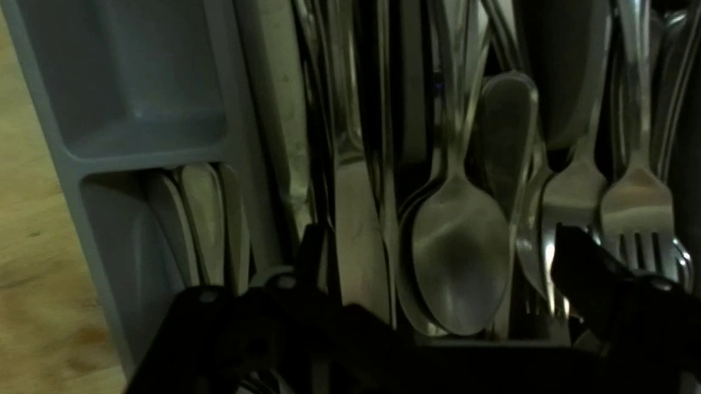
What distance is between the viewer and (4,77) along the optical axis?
19.5 centimetres

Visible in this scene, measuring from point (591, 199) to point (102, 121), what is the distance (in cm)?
20.5

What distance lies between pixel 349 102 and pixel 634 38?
109mm

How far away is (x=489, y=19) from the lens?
0.174 metres

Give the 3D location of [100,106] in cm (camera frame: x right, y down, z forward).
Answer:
(-10.0, -3.6, 18.1)

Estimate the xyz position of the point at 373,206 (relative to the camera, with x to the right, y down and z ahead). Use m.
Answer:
(0.009, 0.004, 0.184)

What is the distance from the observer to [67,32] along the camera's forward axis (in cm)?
16.6

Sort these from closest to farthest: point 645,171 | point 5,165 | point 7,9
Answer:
point 7,9, point 645,171, point 5,165

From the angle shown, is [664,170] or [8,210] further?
[8,210]

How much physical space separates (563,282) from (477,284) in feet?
0.156

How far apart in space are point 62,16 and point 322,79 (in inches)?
3.83

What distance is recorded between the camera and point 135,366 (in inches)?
7.56

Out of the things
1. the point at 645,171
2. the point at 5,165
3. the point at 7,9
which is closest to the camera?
the point at 7,9

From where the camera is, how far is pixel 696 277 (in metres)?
0.191

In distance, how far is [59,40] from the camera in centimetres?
16.2

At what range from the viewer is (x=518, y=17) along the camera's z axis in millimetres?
174

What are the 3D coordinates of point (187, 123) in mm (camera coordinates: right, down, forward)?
(-69, -31, 190)

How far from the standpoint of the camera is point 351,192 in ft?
0.582

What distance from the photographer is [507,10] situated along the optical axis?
6.78 inches

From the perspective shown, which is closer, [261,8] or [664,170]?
[261,8]

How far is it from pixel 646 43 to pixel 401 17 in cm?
9.4

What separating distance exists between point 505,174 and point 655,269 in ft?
0.240
